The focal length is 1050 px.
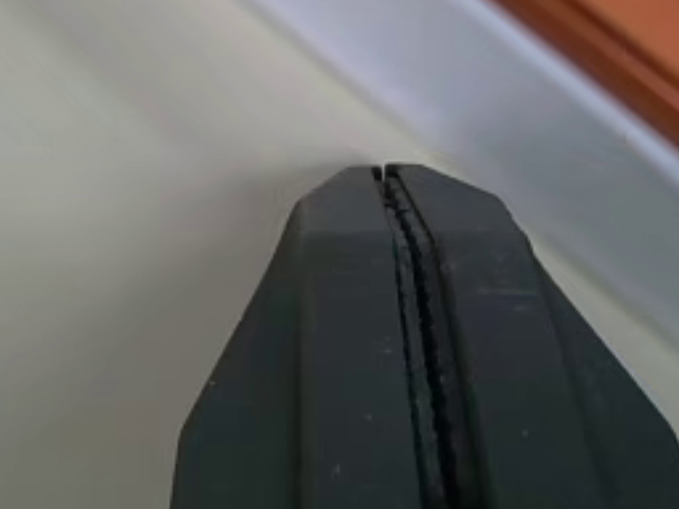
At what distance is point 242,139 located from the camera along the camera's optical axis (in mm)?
107

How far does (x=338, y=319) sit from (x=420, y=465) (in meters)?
0.011

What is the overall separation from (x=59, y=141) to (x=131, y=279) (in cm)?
1.5

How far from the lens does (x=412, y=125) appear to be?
11.0 cm

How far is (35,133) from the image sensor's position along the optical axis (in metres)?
0.099

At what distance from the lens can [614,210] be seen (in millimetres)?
103

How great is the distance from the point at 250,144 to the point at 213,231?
0.035 feet

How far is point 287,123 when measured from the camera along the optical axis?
0.110 m

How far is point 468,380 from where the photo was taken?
0.065m

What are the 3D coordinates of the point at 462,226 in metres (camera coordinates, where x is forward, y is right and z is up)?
(0.079, 0.009, 0.002)

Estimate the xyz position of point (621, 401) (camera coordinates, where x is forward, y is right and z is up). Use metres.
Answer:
(0.068, 0.017, -0.009)

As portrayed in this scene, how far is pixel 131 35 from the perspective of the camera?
106 mm

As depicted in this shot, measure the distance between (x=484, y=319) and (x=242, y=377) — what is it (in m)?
0.016

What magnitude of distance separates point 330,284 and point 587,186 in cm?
4.1

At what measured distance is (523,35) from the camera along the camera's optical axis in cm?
9.9

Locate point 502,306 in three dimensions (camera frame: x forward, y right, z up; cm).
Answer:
(7.1, 1.1, -0.3)

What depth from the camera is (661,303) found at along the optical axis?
10.9 cm
